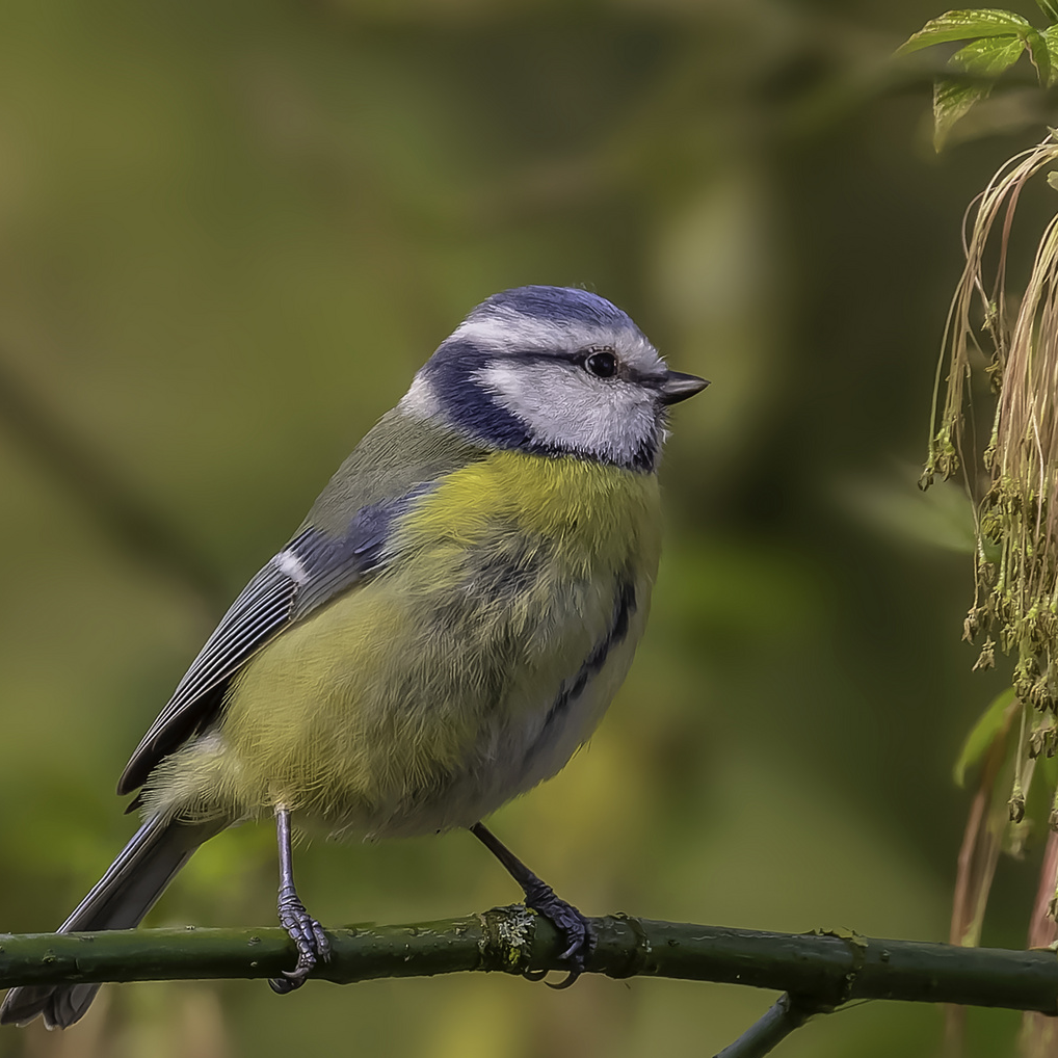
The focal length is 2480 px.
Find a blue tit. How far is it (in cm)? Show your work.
Pixel: (422, 619)
Edge pixels: (69, 1024), (650, 342)
Apparent span = √((650 - 69)² + (1024 - 342)²) = 896 px
Actual span ≈ 11.2 cm
Distance = focal length × actual span / apparent span = 2480 × 11.2 / 896 = 31.0 cm
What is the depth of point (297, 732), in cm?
30.5
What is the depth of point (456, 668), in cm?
29.9
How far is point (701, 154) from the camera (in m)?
0.382
